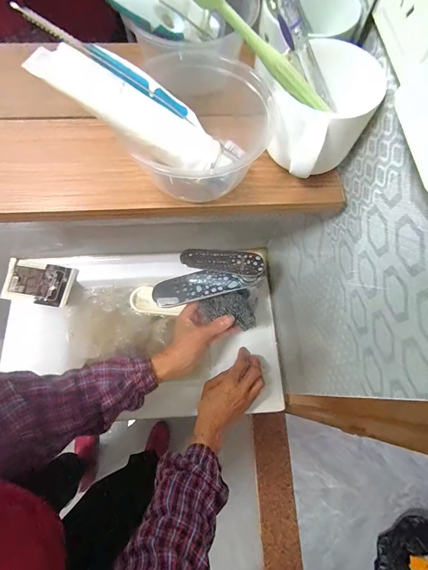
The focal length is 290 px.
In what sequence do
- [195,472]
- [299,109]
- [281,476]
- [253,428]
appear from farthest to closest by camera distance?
[253,428] → [281,476] → [195,472] → [299,109]

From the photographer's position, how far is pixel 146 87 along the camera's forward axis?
0.20 metres

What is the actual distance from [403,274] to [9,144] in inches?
13.66

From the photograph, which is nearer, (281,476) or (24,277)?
(24,277)

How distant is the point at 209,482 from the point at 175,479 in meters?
0.04

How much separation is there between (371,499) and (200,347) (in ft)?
3.70

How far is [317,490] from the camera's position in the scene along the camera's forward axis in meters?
1.08

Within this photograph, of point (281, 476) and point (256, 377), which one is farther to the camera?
point (281, 476)

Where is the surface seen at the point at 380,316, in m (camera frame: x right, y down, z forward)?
(0.135, 0.025, 0.234)

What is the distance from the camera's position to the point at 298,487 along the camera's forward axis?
3.585 ft

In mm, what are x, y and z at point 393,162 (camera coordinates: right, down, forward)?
(129, -88, 207)

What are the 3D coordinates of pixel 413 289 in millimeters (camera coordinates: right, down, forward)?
(134, 3, 194)

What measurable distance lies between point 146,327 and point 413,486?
119.1 cm

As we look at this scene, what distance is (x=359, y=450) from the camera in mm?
1133

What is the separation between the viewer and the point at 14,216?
24.4 centimetres

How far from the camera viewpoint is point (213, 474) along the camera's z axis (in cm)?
38.4

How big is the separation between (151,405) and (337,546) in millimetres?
1026

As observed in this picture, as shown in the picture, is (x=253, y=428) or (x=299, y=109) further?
(x=253, y=428)

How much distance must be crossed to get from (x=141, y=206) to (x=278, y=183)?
0.396 ft

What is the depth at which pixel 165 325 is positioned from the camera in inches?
22.76

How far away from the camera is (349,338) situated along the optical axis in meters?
0.28

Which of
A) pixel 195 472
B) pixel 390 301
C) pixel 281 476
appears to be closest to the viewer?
pixel 390 301

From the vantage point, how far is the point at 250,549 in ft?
3.44
